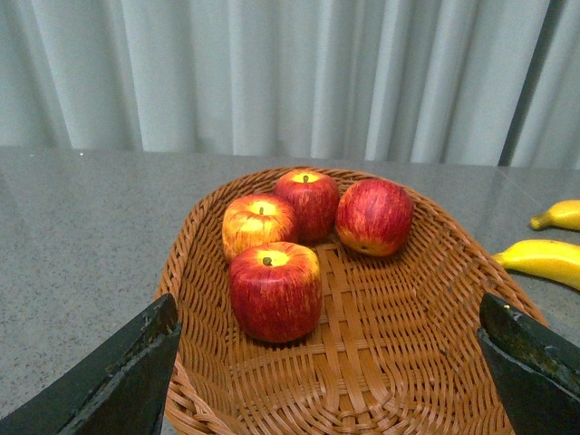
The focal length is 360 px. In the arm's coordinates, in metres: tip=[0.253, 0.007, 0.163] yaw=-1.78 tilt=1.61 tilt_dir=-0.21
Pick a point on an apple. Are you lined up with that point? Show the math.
Apple: at (275, 276)
Going straight down, the gripper lands: below the image
Offset right in the image ≈ -0.016 m
Offset up in the image ≈ 0.113 m
Image right, in the arm's axes = (cos(yaw), sin(yaw)) = (cos(-1.78), sin(-1.78)) = (-0.208, -0.978)
Image up, in the arm's axes = (-sin(yaw), cos(yaw)) = (0.978, -0.208)
Move = offset right · image right + offset up · image up = -0.016 · (-0.208, -0.978) + 0.113 · (0.978, -0.208) = (0.114, -0.008) m
Goal = tip + move = (0.253, 0.007) + (0.114, -0.008) = (0.367, -0.001) m
Distance to move = √(0.114² + (-0.008)²) = 0.114 m
Lined up (within 0.02 m)? 0.114 ≥ 0.02, so no
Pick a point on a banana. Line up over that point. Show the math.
Banana: at (553, 260)
Going straight down, the gripper lands: below the image
Offset right in the image ≈ 0.251 m
Offset up in the image ≈ 0.210 m
Image right, in the arm's axes = (cos(yaw), sin(yaw)) = (cos(-1.78), sin(-1.78)) = (-0.208, -0.978)
Image up, in the arm's axes = (-sin(yaw), cos(yaw)) = (0.978, -0.208)
Move = offset right · image right + offset up · image up = 0.251 · (-0.208, -0.978) + 0.210 · (0.978, -0.208) = (0.153, -0.289) m
Goal = tip + move = (0.253, 0.007) + (0.153, -0.289) = (0.406, -0.282) m
Distance to move = √(0.153² + (-0.289)²) = 0.327 m
Lined up already (within 0.02 m)? 0.327 ≥ 0.02, so no
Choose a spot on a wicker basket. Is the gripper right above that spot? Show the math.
Wicker basket: at (391, 362)
Going straight down, the gripper lands: below the image
Offset right in the image ≈ 0.067 m
Offset up in the image ≈ 0.098 m
Image right, in the arm's axes = (cos(yaw), sin(yaw)) = (cos(-1.78), sin(-1.78)) = (-0.208, -0.978)
Image up, in the arm's axes = (-sin(yaw), cos(yaw)) = (0.978, -0.208)
Move = offset right · image right + offset up · image up = 0.067 · (-0.208, -0.978) + 0.098 · (0.978, -0.208) = (0.082, -0.086) m
Goal = tip + move = (0.253, 0.007) + (0.082, -0.086) = (0.335, -0.079) m
Distance to move = √(0.082² + (-0.086)²) = 0.119 m
Lined up (within 0.02 m)? 0.119 ≥ 0.02, so no
